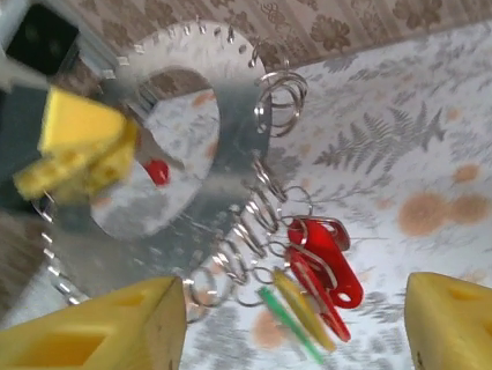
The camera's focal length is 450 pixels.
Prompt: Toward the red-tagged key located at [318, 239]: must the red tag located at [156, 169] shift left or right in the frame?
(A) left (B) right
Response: (B)

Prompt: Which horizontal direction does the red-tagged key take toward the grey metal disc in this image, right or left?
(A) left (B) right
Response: (A)

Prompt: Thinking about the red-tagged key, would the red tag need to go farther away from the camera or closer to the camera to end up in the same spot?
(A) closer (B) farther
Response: (A)

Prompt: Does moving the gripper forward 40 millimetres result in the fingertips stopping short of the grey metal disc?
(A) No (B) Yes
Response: (B)

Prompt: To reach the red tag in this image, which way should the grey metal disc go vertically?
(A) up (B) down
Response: (A)

